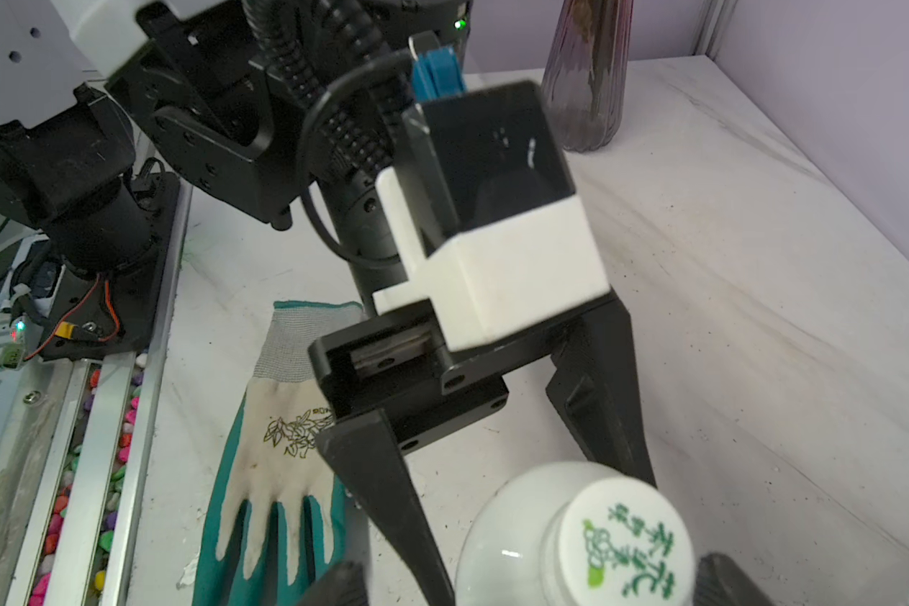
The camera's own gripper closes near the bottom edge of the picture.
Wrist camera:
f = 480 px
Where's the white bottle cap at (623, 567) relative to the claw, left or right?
Right.
